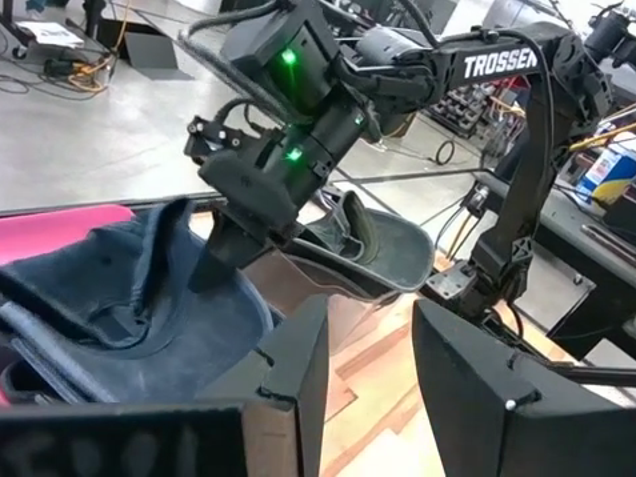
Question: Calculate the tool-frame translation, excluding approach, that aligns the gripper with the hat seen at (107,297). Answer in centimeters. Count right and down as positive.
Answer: (-21.7, 12.4)

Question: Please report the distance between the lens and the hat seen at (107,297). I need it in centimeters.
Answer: 38.5

